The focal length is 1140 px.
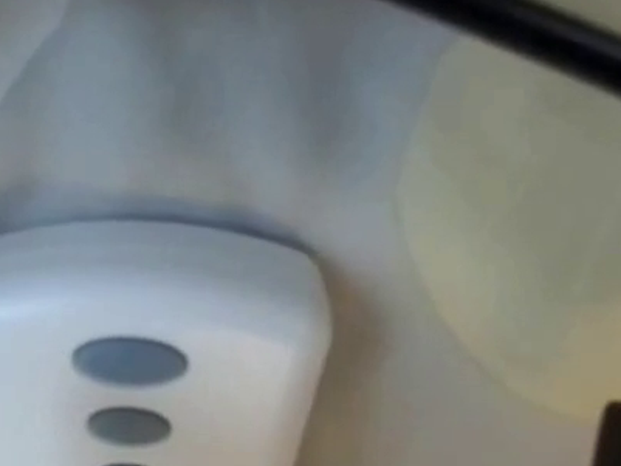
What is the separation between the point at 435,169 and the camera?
0.179m

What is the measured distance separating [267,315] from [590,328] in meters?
0.052

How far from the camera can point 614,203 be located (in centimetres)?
18.0

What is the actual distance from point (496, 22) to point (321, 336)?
0.056m

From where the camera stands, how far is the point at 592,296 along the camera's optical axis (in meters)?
0.187

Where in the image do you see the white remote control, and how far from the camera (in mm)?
(138,378), 172 mm

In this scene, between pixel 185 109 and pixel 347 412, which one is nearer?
pixel 185 109

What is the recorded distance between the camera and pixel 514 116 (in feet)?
0.572

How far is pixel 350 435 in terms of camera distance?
7.99 inches

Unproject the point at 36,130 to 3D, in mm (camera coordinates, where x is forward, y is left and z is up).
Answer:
(175, 43, 16)

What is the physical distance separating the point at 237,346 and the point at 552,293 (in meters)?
0.050

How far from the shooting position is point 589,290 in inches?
7.36

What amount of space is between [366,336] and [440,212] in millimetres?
25

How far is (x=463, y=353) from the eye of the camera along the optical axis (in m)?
0.194

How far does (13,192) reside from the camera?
7.08 inches

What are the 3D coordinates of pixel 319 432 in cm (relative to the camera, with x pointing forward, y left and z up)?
(20.3, -0.1, -3.5)

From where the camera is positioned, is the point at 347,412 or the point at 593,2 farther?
the point at 347,412
